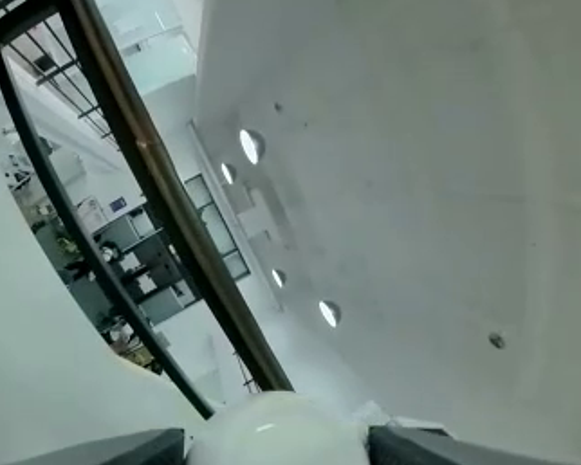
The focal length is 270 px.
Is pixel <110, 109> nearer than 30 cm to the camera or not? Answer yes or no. No
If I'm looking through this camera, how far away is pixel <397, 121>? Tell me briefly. Somewhere near 333 cm.
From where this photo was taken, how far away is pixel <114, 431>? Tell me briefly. I'd say 26 cm.
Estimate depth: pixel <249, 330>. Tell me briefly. The camera is 59 cm from pixel <249, 330>.
